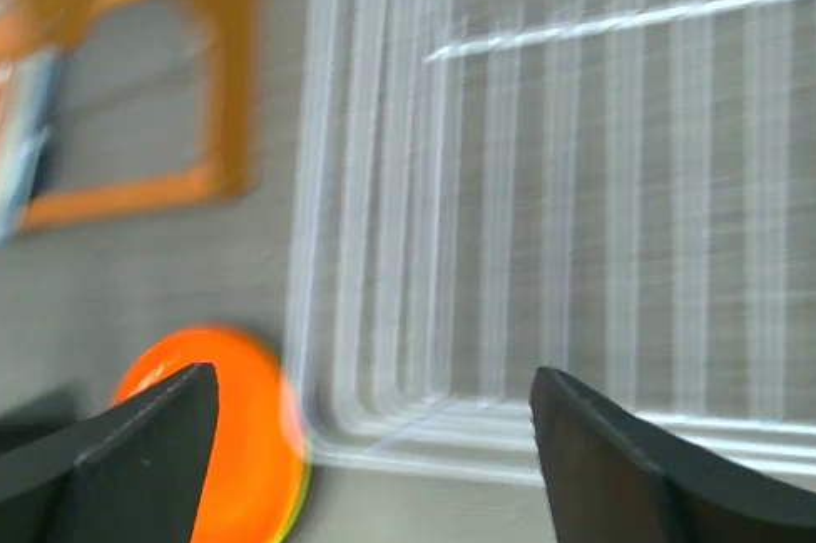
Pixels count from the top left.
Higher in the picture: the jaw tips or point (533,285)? In the picture, point (533,285) appears higher than the jaw tips.
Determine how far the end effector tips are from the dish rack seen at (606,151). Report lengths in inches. Straight-line range from the fingertips to the dish rack seen at (606,151): 9.5 in.
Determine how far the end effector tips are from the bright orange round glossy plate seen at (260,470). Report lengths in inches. Straight-line range from the fingertips to the bright orange round glossy plate: 10.5 in.
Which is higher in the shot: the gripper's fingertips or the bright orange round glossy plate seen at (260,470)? In the shot, the gripper's fingertips appear higher than the bright orange round glossy plate seen at (260,470).
